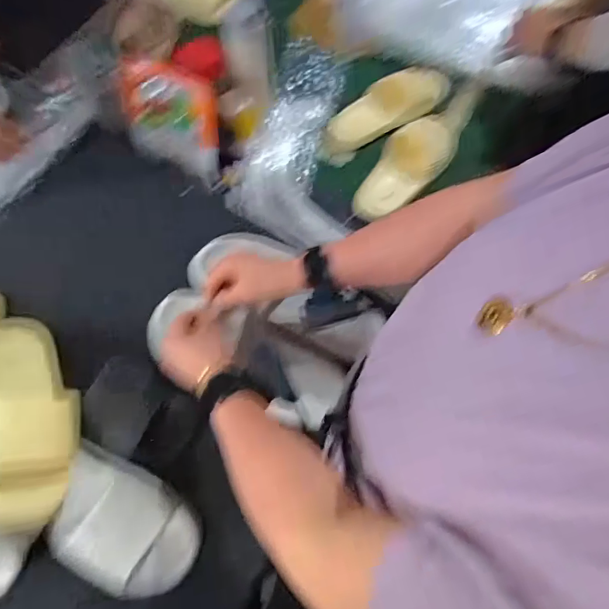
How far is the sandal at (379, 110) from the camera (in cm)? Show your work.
Edges: (325, 138), (446, 76)
Real size ≈ 27.7 cm
Size in pixels = √((446 − 325)² + (138 − 76)²) = 136 px
Focal length ≈ 450 px
Distance = focal length × real size ÷ size in pixels = 450 × 27.7 ÷ 136 = 91.7 cm
